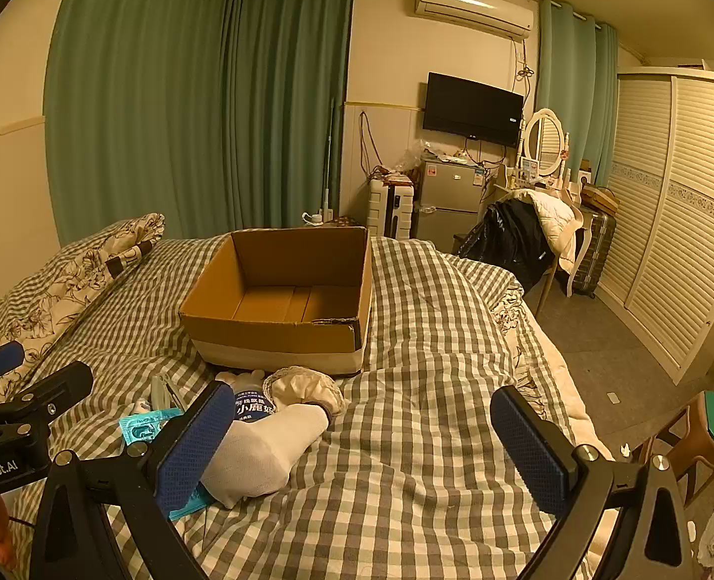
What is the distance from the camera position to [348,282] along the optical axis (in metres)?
0.489

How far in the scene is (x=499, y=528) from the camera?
0.159 m

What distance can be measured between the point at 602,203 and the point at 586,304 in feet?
2.592

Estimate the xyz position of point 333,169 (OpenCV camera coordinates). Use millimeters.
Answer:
(-172, -884, 2130)

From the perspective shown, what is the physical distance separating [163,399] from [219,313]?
0.620 feet

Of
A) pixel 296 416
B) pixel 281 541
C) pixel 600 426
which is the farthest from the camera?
pixel 600 426

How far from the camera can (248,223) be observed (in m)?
2.326

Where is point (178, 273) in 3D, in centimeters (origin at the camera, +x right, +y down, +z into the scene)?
(-32.8, -3.2, 49.7)

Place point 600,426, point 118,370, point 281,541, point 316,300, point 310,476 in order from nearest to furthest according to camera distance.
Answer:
1. point 281,541
2. point 310,476
3. point 118,370
4. point 316,300
5. point 600,426

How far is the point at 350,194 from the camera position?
7.203ft

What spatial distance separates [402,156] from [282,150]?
88.1 centimetres

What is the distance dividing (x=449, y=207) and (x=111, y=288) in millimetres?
1789

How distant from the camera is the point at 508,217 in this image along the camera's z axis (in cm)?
113.4

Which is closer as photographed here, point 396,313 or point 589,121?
point 396,313

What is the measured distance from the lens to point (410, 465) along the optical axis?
0.227 meters

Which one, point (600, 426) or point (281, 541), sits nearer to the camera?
point (281, 541)

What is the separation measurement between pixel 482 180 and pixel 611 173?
1.337 meters

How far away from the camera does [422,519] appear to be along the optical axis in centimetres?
17.8

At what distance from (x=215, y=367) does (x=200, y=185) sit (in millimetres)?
1844

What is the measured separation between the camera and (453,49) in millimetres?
1602

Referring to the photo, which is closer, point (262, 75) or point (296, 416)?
point (296, 416)

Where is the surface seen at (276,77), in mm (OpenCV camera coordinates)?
(-587, -1538, 1790)

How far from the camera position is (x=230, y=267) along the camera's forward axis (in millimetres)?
447
